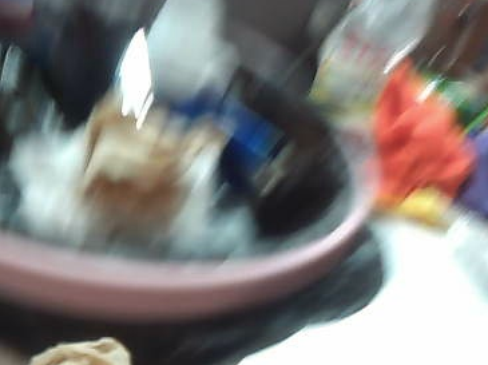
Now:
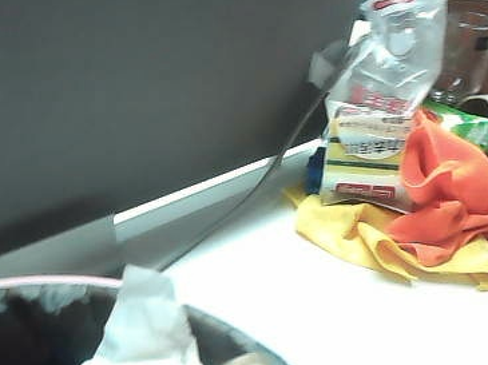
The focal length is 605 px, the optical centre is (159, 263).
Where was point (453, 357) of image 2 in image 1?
[391, 265]
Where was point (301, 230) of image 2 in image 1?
hidden
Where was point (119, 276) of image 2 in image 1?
hidden
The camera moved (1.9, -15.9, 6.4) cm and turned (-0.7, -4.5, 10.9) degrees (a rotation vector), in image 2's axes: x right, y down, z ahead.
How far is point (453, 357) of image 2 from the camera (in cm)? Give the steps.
Match in image 1: (391, 265)
Lens distortion: small
With the camera's turn undone = (391, 265) rotated by (0.7, 4.5, -10.9) degrees = (442, 208)
Shift in y = 208 - 357 = -149 px
Pixels from centre = 208 - 263 = -55 px
Depth = (focal length * move down - pixels from centre * move ahead) / shift = (605 * (-15.9) - (-55) * 6.4) / (-149) = (-9619.5 - (-352)) / (-149) = -9267.5 / (-149) = 62.2 cm
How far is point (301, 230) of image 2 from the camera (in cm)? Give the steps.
Match in image 1: hidden, so can't triangulate
Estimated depth: about 77.5 cm
